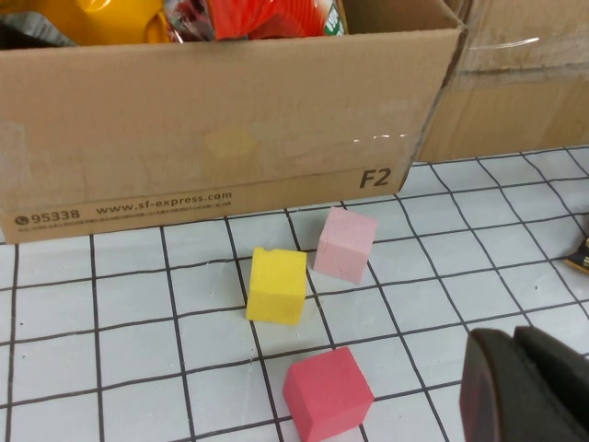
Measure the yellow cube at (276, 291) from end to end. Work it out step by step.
Physical size ~ 5.0 cm
Endpoints: (273, 322), (282, 250)
Size in the image = sqrt((282 - 273)**2 + (322 - 250)**2) = 73 px
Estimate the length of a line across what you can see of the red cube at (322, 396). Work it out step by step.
Physical size ~ 4.8 cm
Endpoints: (290, 409), (364, 380)
Size in the image = sqrt((364 - 290)**2 + (409 - 380)**2) = 79 px
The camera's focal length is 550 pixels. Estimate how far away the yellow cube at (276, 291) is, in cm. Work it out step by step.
Distance = focal length * physical size / size in the image = 550 * 5.0 / 73 = 37.7 cm
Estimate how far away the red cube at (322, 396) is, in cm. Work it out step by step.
Distance = focal length * physical size / size in the image = 550 * 4.8 / 79 = 33.4 cm
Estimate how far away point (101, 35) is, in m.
0.364
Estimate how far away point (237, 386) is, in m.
0.353
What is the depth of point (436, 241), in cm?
46.1
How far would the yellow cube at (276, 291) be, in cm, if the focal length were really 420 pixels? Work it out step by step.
Distance = focal length * physical size / size in the image = 420 * 5.0 / 73 = 28.8 cm
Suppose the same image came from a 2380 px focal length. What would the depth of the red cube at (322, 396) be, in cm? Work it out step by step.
Distance = focal length * physical size / size in the image = 2380 * 4.8 / 79 = 144.6 cm
